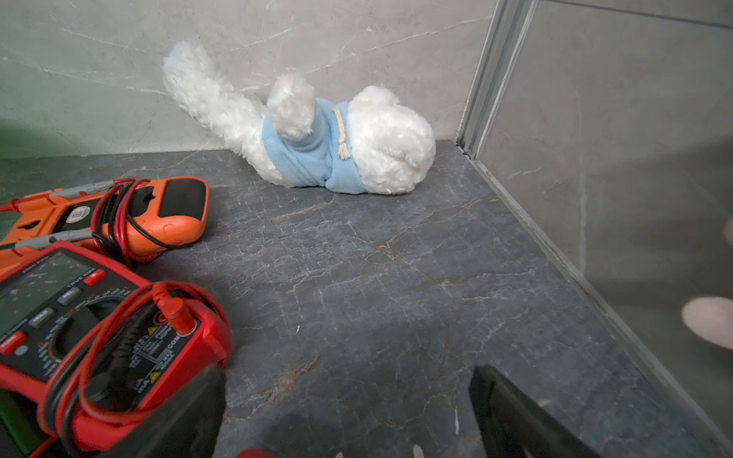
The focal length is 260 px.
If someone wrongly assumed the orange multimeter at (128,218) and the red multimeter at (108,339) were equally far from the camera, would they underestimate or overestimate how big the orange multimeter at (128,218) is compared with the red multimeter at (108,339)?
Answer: underestimate
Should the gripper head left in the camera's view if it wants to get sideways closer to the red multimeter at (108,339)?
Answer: yes
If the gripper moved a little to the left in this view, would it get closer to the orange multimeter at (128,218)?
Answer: yes
